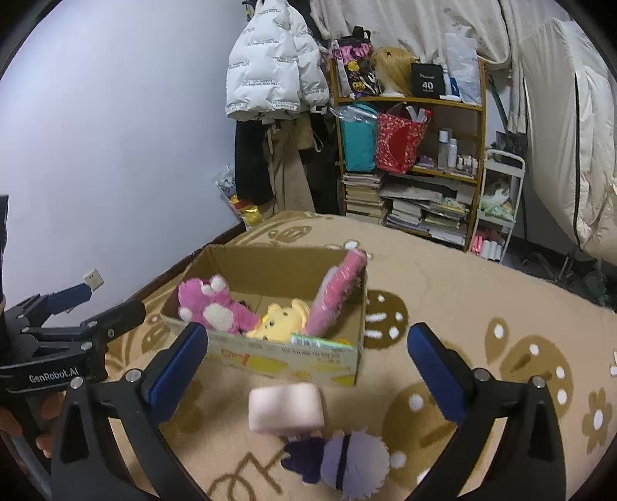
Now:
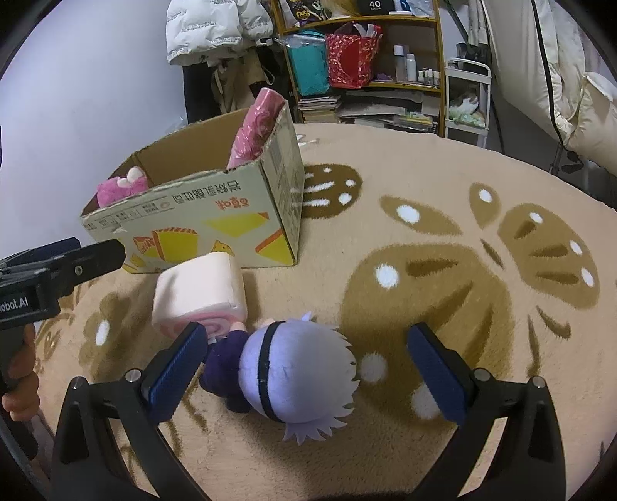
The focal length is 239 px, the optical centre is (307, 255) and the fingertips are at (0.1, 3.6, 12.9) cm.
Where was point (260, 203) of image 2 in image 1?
[348, 364]
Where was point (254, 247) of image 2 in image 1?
[330, 377]
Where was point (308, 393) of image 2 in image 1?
[366, 479]
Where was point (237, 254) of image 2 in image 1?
[315, 380]
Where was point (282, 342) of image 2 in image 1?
[354, 451]
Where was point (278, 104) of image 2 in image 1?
[363, 265]
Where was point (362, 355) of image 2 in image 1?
[392, 451]
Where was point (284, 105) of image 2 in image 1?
[366, 265]
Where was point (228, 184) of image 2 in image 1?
[332, 354]
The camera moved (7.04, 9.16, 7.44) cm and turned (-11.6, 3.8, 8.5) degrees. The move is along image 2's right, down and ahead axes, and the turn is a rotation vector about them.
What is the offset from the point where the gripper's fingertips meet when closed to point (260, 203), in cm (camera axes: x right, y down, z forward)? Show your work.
Match in image 1: (348, 364)
Lens distortion: too large to triangulate
Estimated depth: about 15.9 cm
Right of the camera: about -3.2 cm
Down from the camera: about -3.6 cm
Offset = (right, down, depth) - fingertips = (-3.2, -3.6, 15.9) - (0.1, 3.6, 12.9) = (-3.3, -7.2, 3.0) cm
Is that point where the fingertips would close? no
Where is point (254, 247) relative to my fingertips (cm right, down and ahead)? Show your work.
Match in image 1: (330, 377)
Lens distortion: too large to triangulate
Estimated depth: about 19.9 cm
Right of the camera = (x - centre x) * depth / focal length = (254 - 307) * 19.9 / 239 = -4.4 cm
Down from the camera = (y - centre y) * depth / focal length = (247 - 255) * 19.9 / 239 = -0.7 cm
Offset = (right, down, depth) - fingertips = (-4.4, -0.7, 19.9) - (0.1, 3.6, 12.9) = (-4.5, -4.3, 7.0) cm
Is that point where the fingertips would close? no
